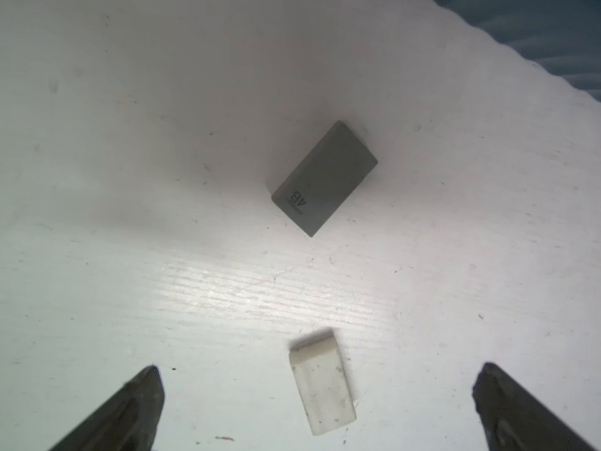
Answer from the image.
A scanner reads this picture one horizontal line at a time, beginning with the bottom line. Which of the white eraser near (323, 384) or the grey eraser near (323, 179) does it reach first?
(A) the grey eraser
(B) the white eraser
(B)

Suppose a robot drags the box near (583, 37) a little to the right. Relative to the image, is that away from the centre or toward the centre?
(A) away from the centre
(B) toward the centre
(A)

